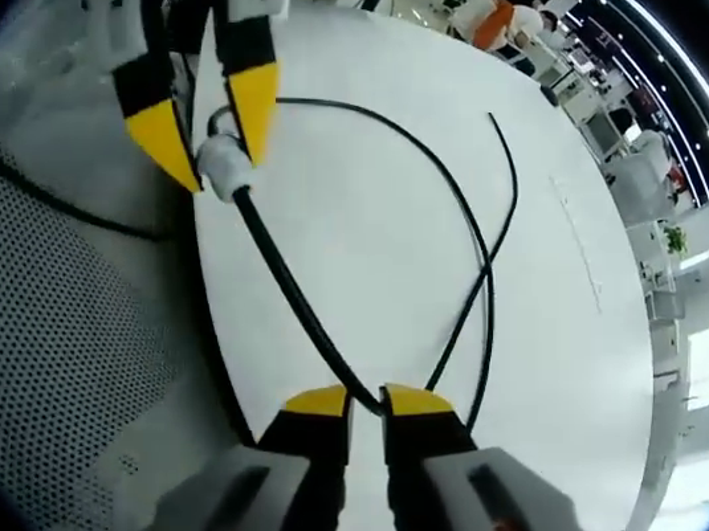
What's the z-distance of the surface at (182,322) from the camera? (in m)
About 0.168 m
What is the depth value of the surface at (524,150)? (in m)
About 0.411 m
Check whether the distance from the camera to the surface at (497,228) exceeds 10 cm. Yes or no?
Yes
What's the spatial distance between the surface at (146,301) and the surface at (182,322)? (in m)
About 0.031 m
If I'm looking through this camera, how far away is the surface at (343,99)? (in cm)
About 27.8 cm
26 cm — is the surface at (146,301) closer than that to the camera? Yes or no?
Yes
